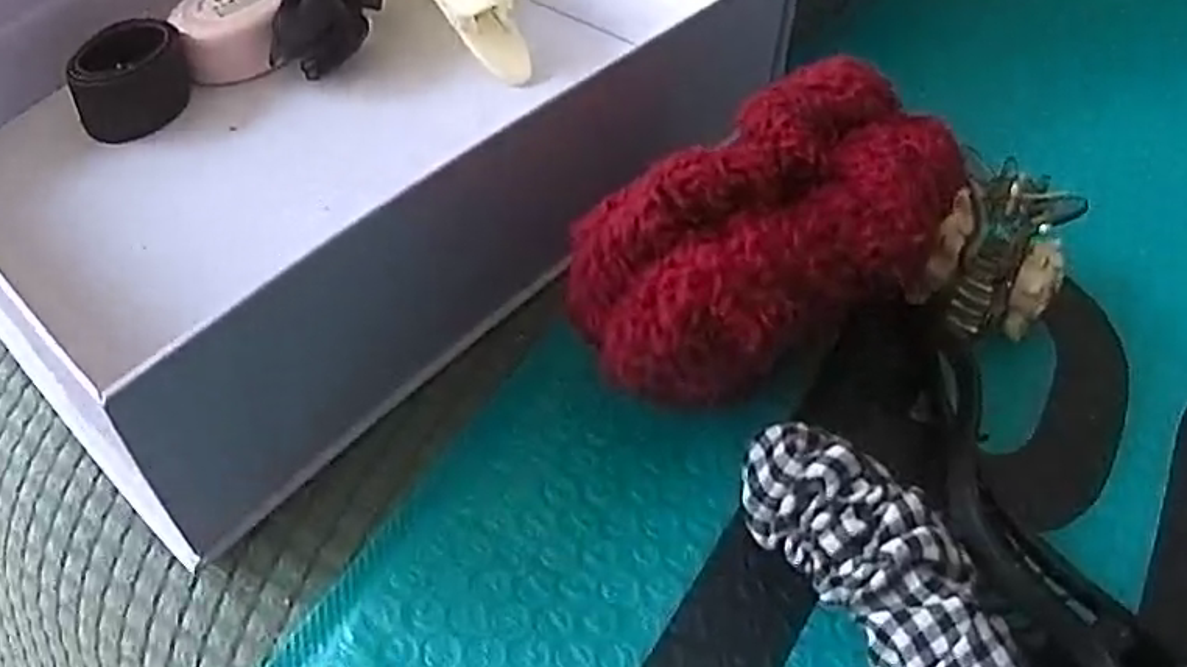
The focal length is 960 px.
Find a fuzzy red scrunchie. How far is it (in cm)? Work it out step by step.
Pixel: (736, 248)
Endpoints: (706, 148), (828, 329)
Size in the image = sqrt((828 - 706)^2 + (329 - 148)^2) = 218 px
Physical size ≈ 4.3 cm
Depth = focal length * physical size / size in the image = 960 * 4.3 / 218 = 18.9 cm
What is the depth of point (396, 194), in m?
0.181
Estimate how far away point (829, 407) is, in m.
0.228
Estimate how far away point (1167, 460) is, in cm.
22.8
